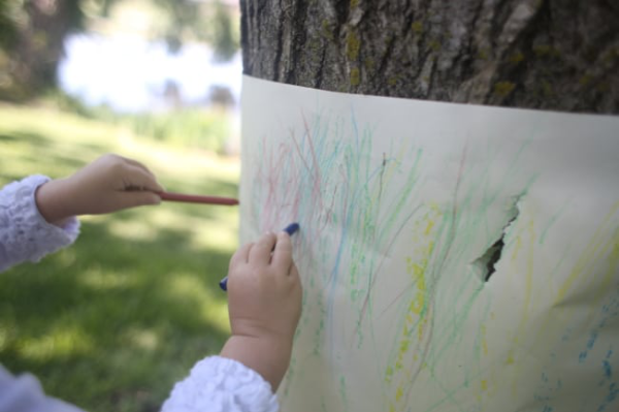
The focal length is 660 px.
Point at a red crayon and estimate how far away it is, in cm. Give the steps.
Pixel: (197, 198)
Endpoints: (159, 195), (237, 202)
Span in pixels = √((237 - 159)² + (202 - 195)²) = 78 px
True span ≈ 7.2 cm
Distance = focal length · true span / span in pixels = 660 · 7.2 / 78 = 60.9 cm
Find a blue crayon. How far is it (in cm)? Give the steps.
Pixel: (286, 229)
Endpoints: (221, 287), (297, 223)
Span in pixels = √((297 - 221)² + (287 - 223)²) = 99 px
True span ≈ 7.5 cm
Distance = focal length · true span / span in pixels = 660 · 7.5 / 99 = 50.0 cm
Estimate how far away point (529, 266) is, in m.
0.393
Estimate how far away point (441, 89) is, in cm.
40.6
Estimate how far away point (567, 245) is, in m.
0.383
